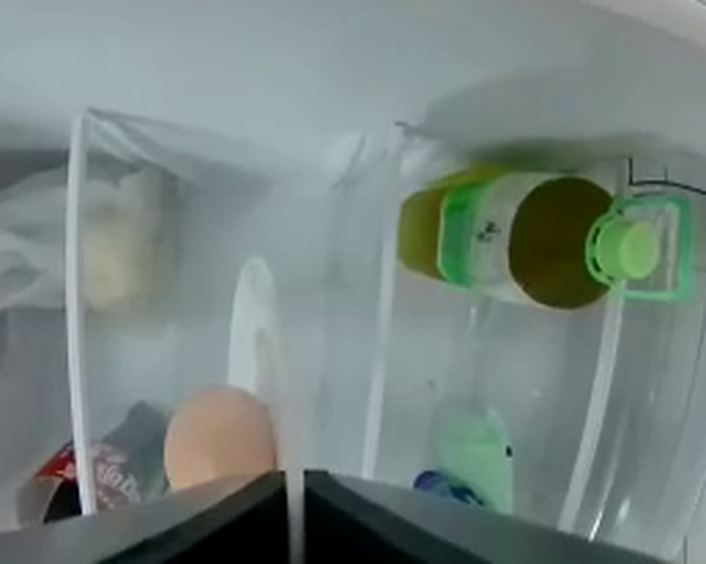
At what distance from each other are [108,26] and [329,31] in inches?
3.42

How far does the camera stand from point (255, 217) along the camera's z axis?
20.04 inches

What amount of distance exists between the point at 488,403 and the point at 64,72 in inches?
22.09

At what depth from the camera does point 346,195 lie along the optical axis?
0.518 m

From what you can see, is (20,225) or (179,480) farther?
(20,225)

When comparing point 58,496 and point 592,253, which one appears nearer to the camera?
point 592,253

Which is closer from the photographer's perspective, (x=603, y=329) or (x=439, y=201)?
(x=603, y=329)

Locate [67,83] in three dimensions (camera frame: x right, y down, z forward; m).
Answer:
(-0.148, -0.107, 0.175)

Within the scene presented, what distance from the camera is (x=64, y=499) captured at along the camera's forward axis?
0.903 ft

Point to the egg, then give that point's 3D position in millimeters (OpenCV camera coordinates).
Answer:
(217, 436), at (-46, 54, 132)

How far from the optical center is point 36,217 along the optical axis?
0.298 meters

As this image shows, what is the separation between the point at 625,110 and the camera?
0.630ft

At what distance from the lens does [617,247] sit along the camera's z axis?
20.2 centimetres

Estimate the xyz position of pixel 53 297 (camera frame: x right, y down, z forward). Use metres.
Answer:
(-0.292, 0.015, 0.342)

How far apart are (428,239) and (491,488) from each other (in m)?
0.252

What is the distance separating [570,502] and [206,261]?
467 mm

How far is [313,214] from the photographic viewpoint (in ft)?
1.699

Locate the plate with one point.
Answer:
(247,338)

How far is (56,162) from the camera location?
0.333 meters
